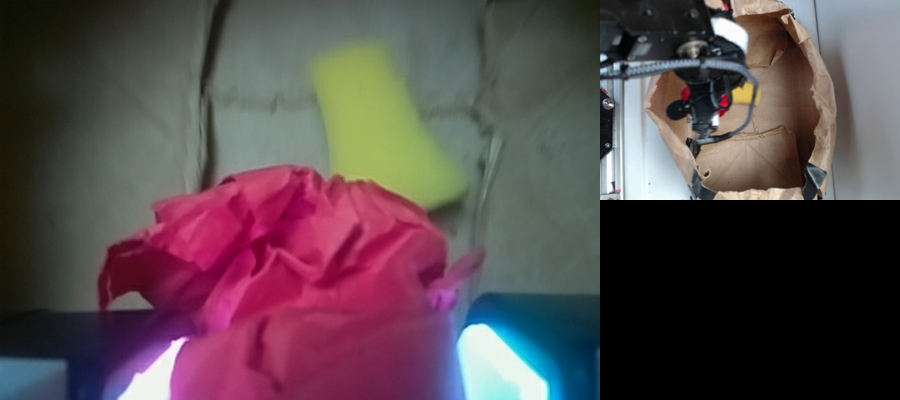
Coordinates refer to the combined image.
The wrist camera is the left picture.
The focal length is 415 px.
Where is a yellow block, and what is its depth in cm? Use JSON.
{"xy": [376, 129], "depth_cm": 12.0}
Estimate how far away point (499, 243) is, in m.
0.141
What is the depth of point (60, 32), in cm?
15.4
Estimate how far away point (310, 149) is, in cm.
14.9
